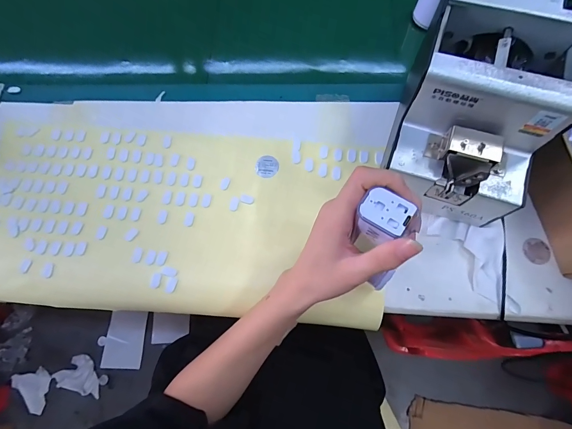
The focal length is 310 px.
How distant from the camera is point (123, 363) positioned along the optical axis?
1074mm

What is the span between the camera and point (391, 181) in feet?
0.704

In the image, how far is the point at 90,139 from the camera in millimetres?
417

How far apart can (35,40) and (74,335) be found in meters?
0.995

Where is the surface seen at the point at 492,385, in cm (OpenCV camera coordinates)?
(62.8, 52.3, 93.8)

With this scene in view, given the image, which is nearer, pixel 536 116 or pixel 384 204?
pixel 384 204

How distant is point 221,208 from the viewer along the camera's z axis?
0.380 metres

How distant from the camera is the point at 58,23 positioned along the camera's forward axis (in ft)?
2.112

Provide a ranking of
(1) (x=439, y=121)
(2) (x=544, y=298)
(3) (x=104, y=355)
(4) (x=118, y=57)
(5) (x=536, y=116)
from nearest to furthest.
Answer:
1. (5) (x=536, y=116)
2. (1) (x=439, y=121)
3. (2) (x=544, y=298)
4. (4) (x=118, y=57)
5. (3) (x=104, y=355)

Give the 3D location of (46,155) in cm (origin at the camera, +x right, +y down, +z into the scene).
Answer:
(-32.0, -7.9, 41.1)

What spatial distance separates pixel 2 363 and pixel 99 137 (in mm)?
1133

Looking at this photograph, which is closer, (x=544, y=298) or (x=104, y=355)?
(x=544, y=298)

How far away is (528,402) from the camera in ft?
3.030

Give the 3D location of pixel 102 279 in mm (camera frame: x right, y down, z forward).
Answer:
(-214, 76, 358)

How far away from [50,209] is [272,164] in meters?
0.285

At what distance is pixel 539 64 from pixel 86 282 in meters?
0.528

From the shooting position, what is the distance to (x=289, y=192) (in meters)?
0.383

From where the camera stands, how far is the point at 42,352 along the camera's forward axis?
109.8 centimetres

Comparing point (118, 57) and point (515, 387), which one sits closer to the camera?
point (118, 57)

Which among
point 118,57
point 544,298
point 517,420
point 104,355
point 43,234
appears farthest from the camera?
point 104,355

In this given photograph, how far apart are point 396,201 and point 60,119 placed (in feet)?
1.507

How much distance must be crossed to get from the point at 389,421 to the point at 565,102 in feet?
3.353

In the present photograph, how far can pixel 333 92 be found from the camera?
1.395 feet
